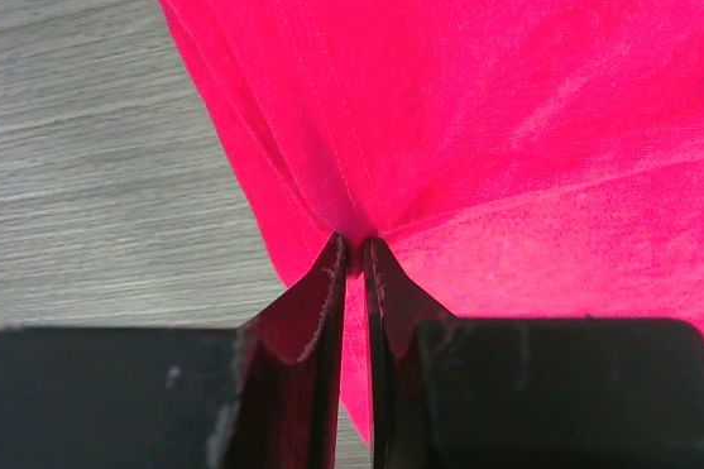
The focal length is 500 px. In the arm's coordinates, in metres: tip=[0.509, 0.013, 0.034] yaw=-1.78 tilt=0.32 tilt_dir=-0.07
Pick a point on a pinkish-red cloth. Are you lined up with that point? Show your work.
Pinkish-red cloth: pixel (507, 76)
Going straight down, the gripper lands at: (358, 229)
Gap right in the image ≈ 0.040 m
Gap up in the image ≈ 0.049 m
Image right, in the arm's axes = (cos(yaw), sin(yaw)) = (cos(-1.78), sin(-1.78)) = (-0.208, -0.978)
Image up, in the arm's axes = (-sin(yaw), cos(yaw)) = (0.978, -0.208)
Move = gap right · image right + gap up · image up = 0.040 · (-0.208, -0.978) + 0.049 · (0.978, -0.208) = (0.040, -0.049) m
Goal = tip + move = (0.509, 0.013) + (0.040, -0.049) = (0.549, -0.036) m
Length of the move = √(0.040² + (-0.049)²) = 0.063 m
Lined up (within 0.02 m)? 0.063 ≥ 0.02, so no
